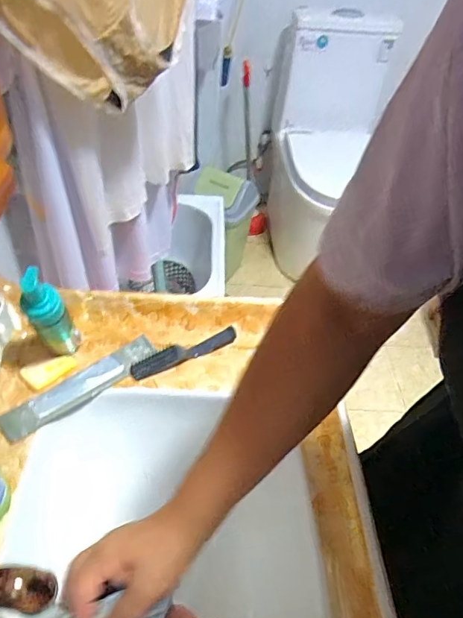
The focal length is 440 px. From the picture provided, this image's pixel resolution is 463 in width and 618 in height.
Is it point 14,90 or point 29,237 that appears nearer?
point 14,90

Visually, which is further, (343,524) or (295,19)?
(295,19)

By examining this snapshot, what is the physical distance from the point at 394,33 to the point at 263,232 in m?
0.88

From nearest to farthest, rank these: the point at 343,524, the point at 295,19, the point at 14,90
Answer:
the point at 343,524 < the point at 14,90 < the point at 295,19

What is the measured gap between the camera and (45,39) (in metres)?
0.51

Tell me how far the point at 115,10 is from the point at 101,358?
15.70 inches

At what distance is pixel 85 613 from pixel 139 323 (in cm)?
37.7

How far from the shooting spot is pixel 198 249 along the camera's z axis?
1616 mm

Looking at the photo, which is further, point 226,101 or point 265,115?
point 265,115

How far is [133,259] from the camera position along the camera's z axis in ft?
3.16

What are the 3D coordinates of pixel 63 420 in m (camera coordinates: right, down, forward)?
(-0.214, 0.143, 0.519)

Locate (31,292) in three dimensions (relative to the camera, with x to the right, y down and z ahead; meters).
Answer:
(-0.221, -0.012, 0.475)

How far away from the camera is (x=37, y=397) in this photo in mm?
523

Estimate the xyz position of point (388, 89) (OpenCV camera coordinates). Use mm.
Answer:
(573, -796, 1909)

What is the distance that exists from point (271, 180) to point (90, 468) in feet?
6.80

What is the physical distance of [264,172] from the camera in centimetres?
236.9

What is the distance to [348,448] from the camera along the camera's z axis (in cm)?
44.3

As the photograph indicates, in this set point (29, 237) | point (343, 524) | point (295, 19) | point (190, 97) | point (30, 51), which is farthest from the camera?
point (295, 19)

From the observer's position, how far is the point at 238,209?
1.73 m

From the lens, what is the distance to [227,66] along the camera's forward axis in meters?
1.87

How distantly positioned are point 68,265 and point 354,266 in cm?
63.9

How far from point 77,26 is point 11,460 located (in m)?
0.48

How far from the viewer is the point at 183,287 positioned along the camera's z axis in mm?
1465
